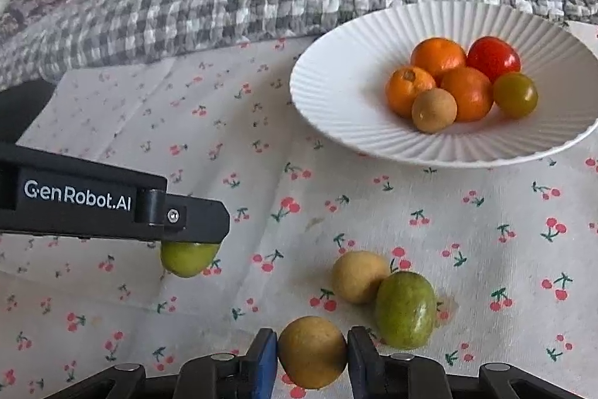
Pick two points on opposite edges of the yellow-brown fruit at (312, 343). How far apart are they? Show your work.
Actual span ≈ 2.3 cm
Endpoints: (312, 316), (312, 389)
Apparent span = 389 - 316 = 73 px
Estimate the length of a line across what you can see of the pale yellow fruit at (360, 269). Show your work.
Actual span ≈ 2.6 cm
Endpoints: (342, 299), (372, 252)
Apparent span = sqrt((372 - 342)^2 + (299 - 252)^2) = 56 px
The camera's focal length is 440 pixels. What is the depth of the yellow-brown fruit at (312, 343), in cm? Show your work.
Depth = focal length * actual span / apparent span = 440 * 2.3 / 73 = 13.9 cm
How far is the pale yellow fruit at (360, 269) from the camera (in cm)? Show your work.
Depth = focal length * actual span / apparent span = 440 * 2.6 / 56 = 20.4 cm
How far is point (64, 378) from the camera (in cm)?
21.9
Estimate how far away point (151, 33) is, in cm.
45.3
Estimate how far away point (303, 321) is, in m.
0.135
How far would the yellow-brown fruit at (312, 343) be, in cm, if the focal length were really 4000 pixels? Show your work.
Depth = focal length * actual span / apparent span = 4000 * 2.3 / 73 = 126.0 cm
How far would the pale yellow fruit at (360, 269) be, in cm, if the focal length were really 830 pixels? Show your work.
Depth = focal length * actual span / apparent span = 830 * 2.6 / 56 = 38.5 cm
